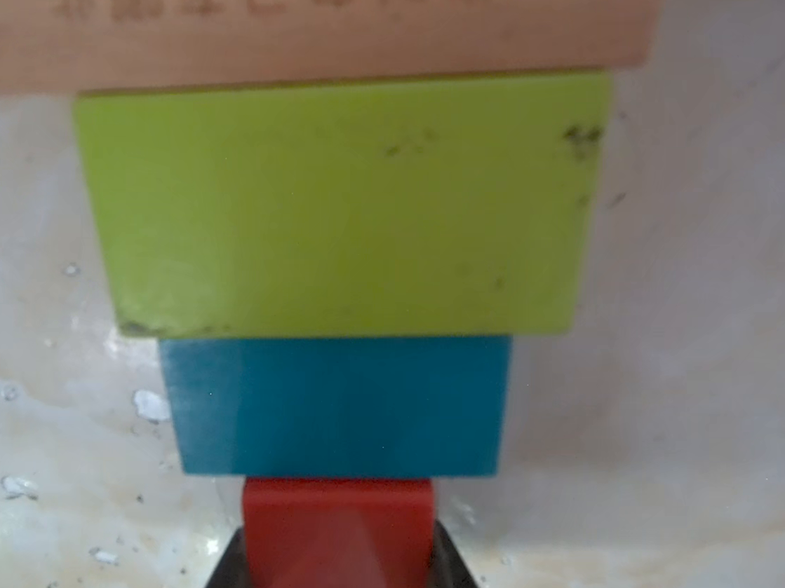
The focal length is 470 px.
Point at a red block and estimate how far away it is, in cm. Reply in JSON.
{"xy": [338, 536], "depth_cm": 7.5}
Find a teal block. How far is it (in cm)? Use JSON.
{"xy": [282, 408], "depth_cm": 6.8}
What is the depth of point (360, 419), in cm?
6.8
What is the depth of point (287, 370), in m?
0.066
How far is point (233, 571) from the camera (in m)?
0.080
